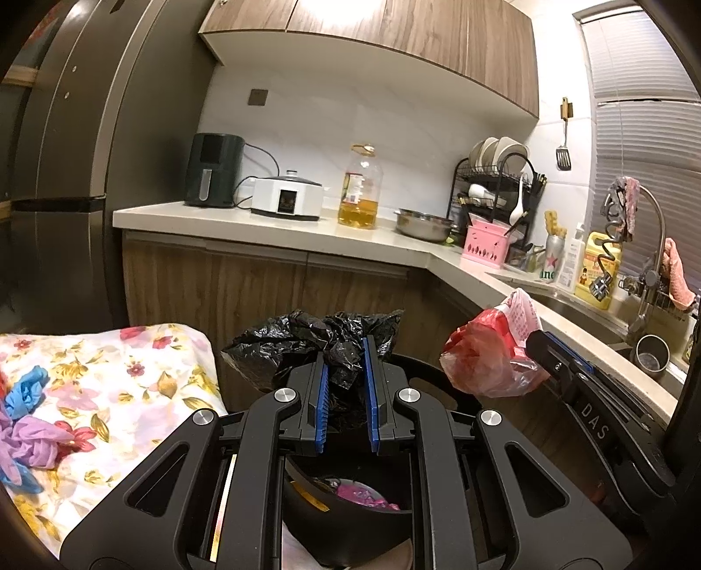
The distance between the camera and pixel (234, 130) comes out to 1037mm.
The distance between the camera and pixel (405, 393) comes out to 77mm.
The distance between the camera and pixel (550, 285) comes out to 712mm.
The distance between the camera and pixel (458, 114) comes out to 1140mm.
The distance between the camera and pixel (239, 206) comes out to 1067mm.
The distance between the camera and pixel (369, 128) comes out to 1130mm.
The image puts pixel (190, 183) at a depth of 846mm.
